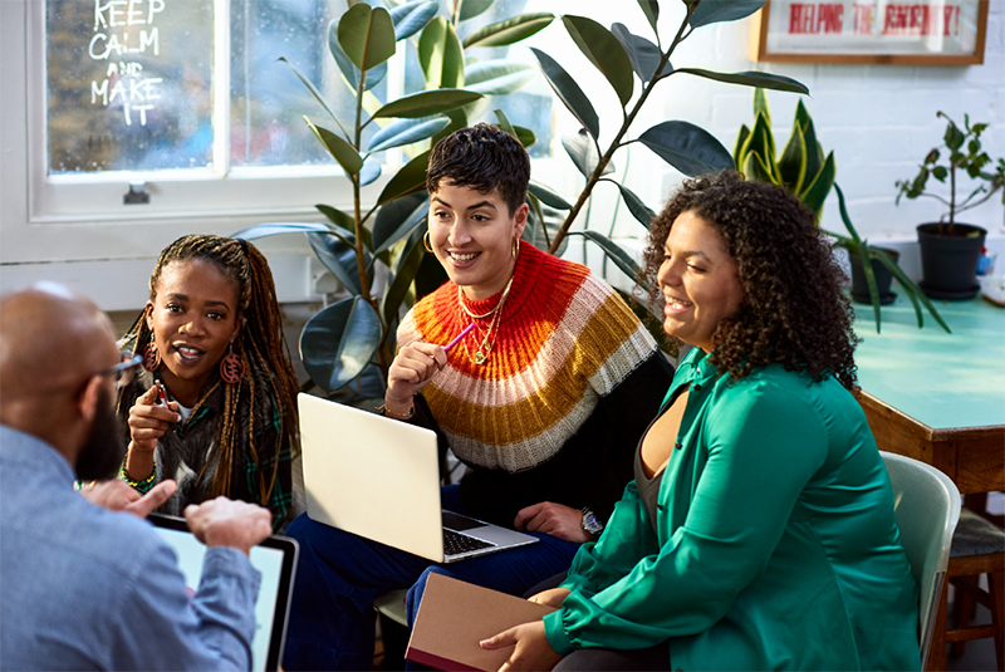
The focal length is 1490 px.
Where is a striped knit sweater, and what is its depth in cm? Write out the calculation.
Position in the image: (542, 384)
Opposite edges: (521, 246), (597, 510)
Apparent size = √((597 − 521)² + (510 − 246)²) = 275 px
Physical size ≈ 39.2 cm
Depth = focal length × physical size / apparent size = 1490 × 39.2 / 275 = 212.4 cm
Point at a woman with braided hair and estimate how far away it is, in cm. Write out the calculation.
Position in the image: (211, 381)
Opposite edges: (204, 235), (219, 494)
Apparent size = √((219 − 204)² + (494 − 235)²) = 259 px
Physical size ≈ 37.0 cm
Depth = focal length × physical size / apparent size = 1490 × 37.0 / 259 = 212.9 cm
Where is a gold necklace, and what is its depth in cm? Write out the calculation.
Position in the image: (491, 327)
Opposite edges: (476, 363), (514, 273)
Apparent size = √((514 − 476)² + (363 − 273)²) = 98 px
Physical size ≈ 14.2 cm
Depth = focal length × physical size / apparent size = 1490 × 14.2 / 98 = 215.9 cm
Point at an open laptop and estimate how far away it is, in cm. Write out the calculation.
Position in the image: (386, 484)
Opposite edges: (300, 423), (496, 552)
Apparent size = √((496 − 300)² + (552 − 423)²) = 235 px
Physical size ≈ 30.9 cm
Depth = focal length × physical size / apparent size = 1490 × 30.9 / 235 = 195.9 cm
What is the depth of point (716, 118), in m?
2.856
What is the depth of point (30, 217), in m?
2.614
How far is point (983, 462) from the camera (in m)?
2.224
